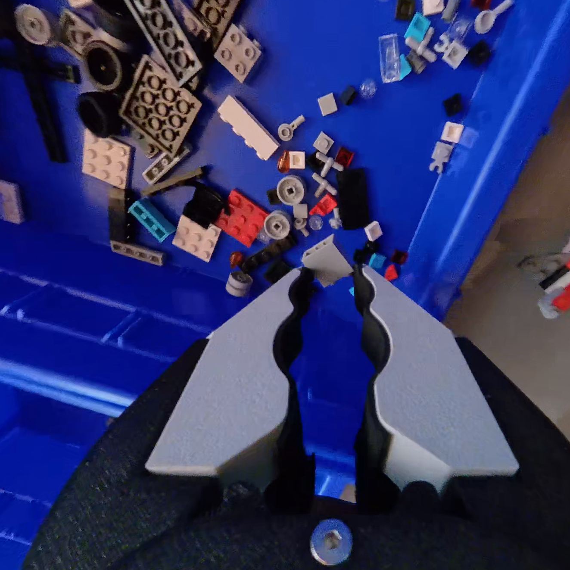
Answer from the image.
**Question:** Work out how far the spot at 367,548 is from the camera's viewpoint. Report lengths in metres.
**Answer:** 0.046 metres

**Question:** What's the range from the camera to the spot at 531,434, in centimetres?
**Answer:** 6.1 centimetres

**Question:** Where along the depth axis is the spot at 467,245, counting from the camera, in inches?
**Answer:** 5.7 inches

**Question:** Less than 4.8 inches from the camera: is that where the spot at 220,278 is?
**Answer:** no

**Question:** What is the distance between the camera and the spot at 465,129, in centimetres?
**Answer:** 16.3 centimetres

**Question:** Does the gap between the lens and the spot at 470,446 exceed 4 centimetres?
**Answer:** yes

